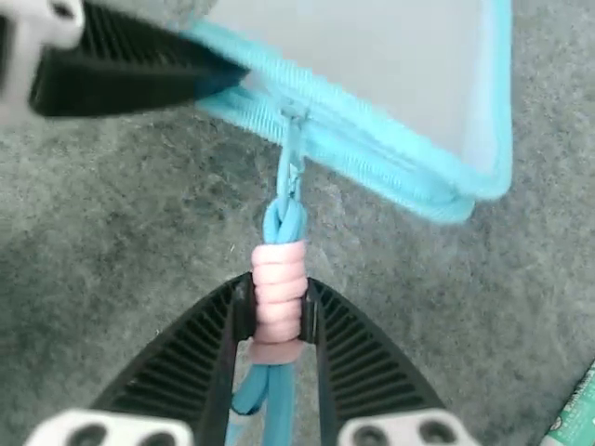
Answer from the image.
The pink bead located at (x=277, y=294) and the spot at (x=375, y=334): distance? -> About 0.034 m
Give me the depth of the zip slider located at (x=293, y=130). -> About 0.160 m
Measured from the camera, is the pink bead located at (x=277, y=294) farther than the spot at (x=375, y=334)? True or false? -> True
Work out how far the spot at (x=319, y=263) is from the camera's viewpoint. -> About 0.237 m
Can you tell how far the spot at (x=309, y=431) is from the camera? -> About 0.224 m
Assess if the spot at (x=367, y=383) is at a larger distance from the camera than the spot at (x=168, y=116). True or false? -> False
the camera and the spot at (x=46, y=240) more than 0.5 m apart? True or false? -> False
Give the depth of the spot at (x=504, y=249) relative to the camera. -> About 0.252 m
